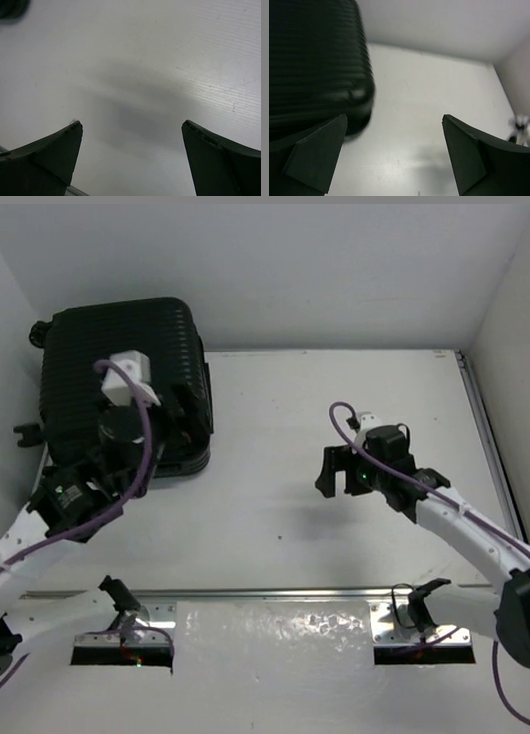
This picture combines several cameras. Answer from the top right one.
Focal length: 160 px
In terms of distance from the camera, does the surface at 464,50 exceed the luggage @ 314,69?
Yes.

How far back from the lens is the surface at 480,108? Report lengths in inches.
The surface at 480,108 sits about 27.4 inches away.

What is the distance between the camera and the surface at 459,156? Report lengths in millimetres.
Approximately 107 millimetres.

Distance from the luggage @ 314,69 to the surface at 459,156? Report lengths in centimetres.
Around 32.6 centimetres.

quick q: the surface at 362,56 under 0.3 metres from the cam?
No.

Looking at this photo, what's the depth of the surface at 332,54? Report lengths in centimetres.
Roughly 35.8 centimetres from the viewpoint.

